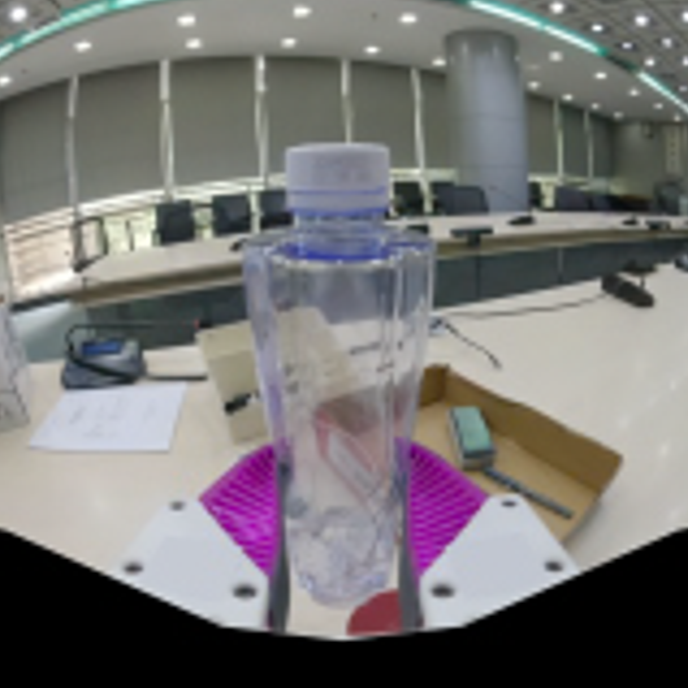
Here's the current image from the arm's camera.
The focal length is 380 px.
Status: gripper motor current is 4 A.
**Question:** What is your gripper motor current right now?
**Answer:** My gripper motor current is 4 A.

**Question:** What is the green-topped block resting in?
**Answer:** An open brown cardboard tray

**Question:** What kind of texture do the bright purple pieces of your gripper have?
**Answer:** Ridged, with parallel lines

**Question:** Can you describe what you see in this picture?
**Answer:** I see a clear plastic bottle with a white cap between my purple gripper fingers, in a conference room with long pale tables, dark chairs, an open cardboard tray and some papers.

**Question:** the point at (573, 395) further from lens than the point at (296, 140)
(yes/no)
**Answer:** no

**Question:** Can you tell if the point at (136, 71) is more than 2 m away from the camera? (yes/no)
**Answer:** yes

**Question:** Which object, the point at (192, 183) or the cardboard box at (530, 456), has more distance to the camera?
**Answer:** the point at (192, 183)

